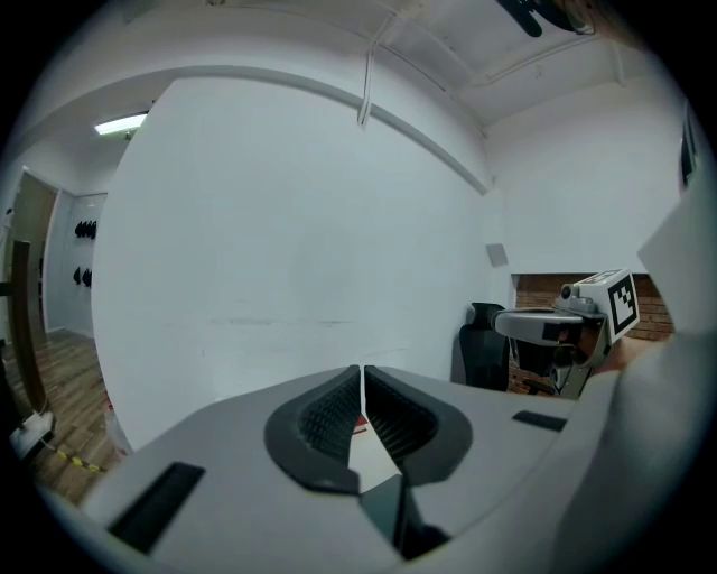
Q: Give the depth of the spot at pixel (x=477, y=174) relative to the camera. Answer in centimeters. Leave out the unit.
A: 112.4
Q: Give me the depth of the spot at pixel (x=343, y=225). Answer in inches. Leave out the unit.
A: 24.7
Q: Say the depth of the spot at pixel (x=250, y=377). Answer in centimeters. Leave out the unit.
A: 48.0
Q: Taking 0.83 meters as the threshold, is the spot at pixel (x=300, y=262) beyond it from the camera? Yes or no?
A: No
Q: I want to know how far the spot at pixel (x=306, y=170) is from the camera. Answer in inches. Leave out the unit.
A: 21.7
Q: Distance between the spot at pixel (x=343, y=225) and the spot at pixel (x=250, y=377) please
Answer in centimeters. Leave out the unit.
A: 64.5
